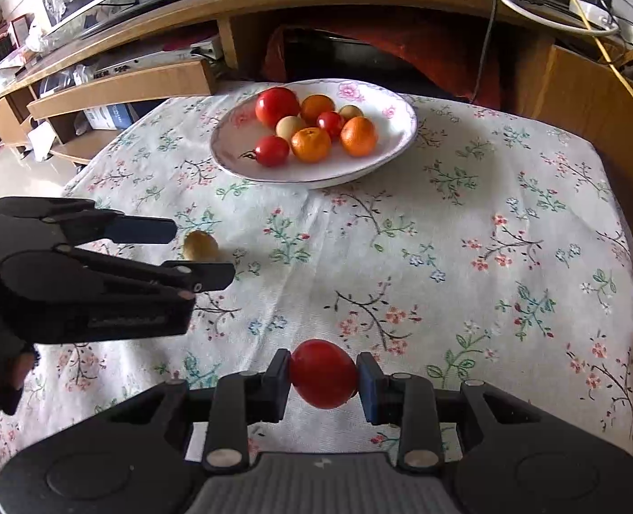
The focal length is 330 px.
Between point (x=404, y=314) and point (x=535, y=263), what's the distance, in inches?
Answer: 4.1 in
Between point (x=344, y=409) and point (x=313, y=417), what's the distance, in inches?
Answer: 0.7 in
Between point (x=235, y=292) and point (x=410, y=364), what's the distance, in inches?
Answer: 4.8 in
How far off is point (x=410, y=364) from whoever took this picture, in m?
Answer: 0.176 m
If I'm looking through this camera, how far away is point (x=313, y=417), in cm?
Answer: 16.5 cm
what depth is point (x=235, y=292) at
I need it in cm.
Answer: 22.2 cm
